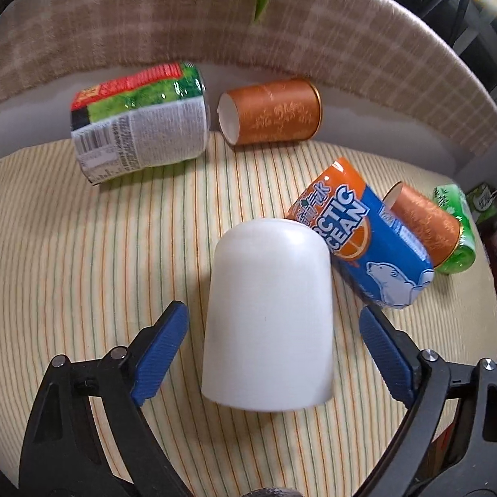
Length of the straight line joining the green bottle at (450, 197) and the white cup at (267, 358)? (Unit: centimetres) Return JSON. Answer: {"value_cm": 31.1}
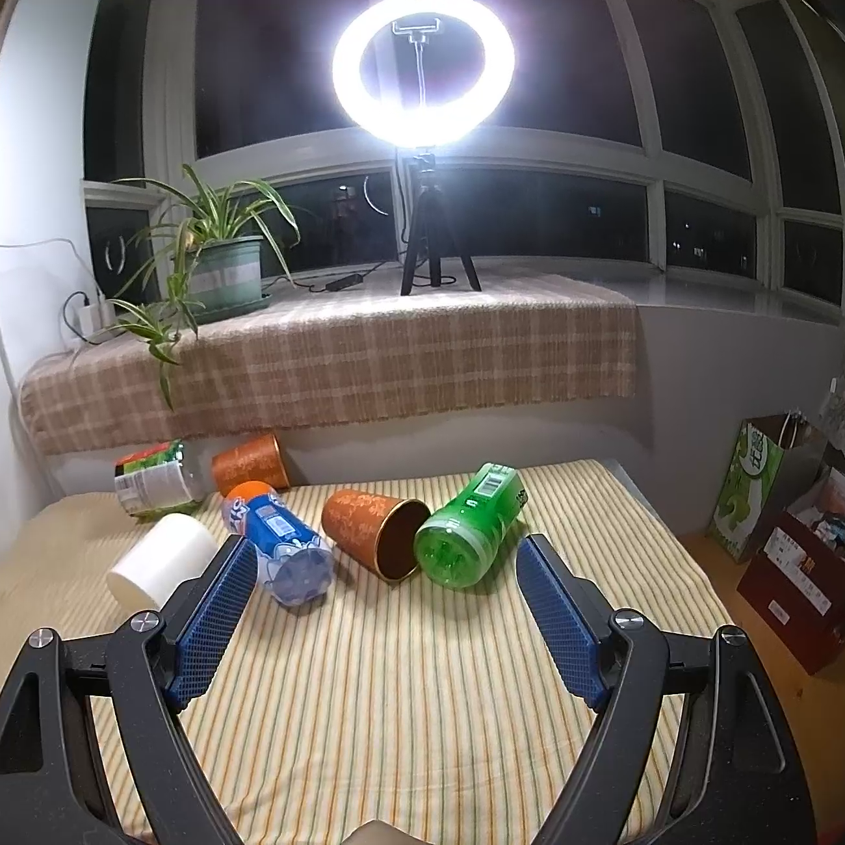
Length of the straight line joining the orange cup at (370, 526) and the green bottle at (457, 544)? (Unit: centimetres) Return JSON. Answer: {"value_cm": 6.9}
